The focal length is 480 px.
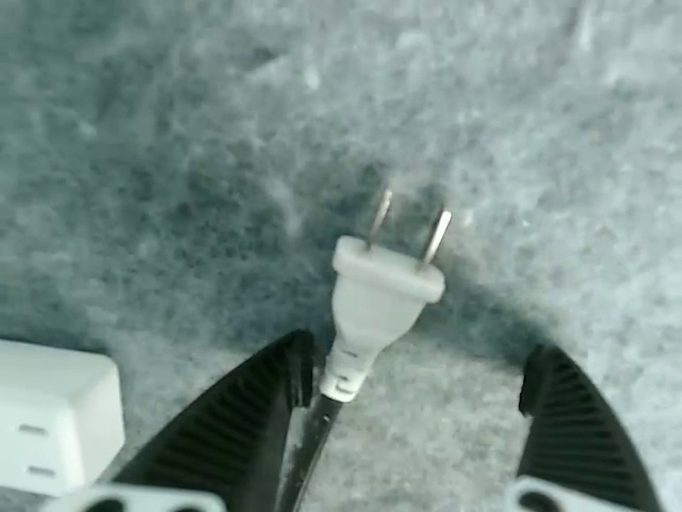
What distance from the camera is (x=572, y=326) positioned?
0.12m

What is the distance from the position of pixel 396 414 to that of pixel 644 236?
2.94 inches

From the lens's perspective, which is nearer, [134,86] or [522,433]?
[134,86]

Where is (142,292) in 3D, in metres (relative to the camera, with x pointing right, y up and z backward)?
(-0.054, -0.009, -0.122)

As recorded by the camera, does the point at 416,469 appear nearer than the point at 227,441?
No

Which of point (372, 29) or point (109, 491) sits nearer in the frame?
point (109, 491)

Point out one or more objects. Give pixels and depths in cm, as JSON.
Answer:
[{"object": "white plug", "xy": [378, 289], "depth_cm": 11.2}]

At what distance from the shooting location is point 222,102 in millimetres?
106

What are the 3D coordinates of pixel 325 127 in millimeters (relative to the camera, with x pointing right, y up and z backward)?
(-6, 29, -107)

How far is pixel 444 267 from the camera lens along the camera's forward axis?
11.6 centimetres

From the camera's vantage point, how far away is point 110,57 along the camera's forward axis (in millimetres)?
104

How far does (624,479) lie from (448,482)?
0.212ft

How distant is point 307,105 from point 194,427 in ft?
0.23

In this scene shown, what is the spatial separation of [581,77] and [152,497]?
11.1 centimetres

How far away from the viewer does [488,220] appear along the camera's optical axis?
11.1cm

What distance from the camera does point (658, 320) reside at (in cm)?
11.7

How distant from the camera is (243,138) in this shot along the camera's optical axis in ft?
0.36

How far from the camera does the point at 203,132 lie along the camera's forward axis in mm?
109
